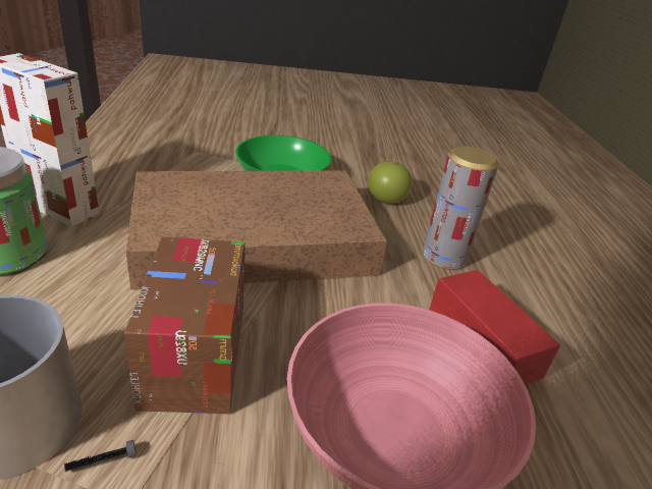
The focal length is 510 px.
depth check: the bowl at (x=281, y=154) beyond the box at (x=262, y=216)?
yes
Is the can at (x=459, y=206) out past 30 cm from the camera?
yes
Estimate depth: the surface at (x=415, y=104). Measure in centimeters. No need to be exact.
108 cm
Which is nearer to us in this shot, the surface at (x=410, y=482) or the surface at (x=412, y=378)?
the surface at (x=410, y=482)
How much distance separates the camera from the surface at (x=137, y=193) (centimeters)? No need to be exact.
56 cm
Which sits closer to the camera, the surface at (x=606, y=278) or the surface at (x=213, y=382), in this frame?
the surface at (x=213, y=382)
